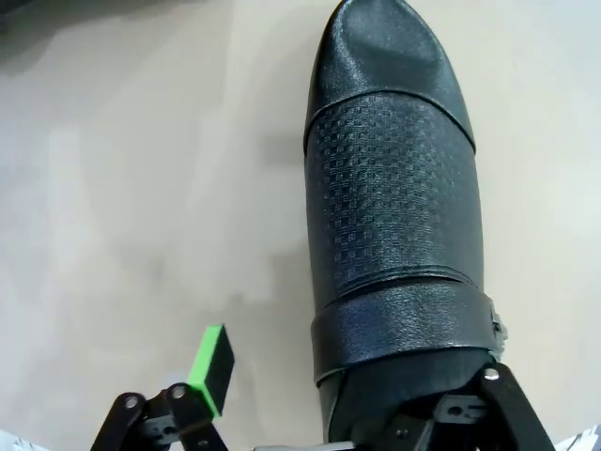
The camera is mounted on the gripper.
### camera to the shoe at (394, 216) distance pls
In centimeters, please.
10.9 centimeters

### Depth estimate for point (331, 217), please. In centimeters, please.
11.9 centimeters

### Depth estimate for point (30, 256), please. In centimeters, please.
17.6 centimeters

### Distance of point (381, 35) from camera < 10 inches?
Yes

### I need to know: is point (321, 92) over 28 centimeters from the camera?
No

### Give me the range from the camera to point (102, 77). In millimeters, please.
161 millimeters

